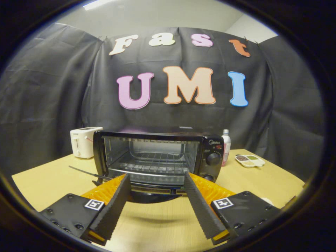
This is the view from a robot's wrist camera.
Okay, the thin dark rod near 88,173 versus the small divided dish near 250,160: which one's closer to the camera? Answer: the thin dark rod
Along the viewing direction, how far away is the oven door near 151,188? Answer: about 280 mm
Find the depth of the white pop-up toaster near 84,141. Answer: about 433 mm
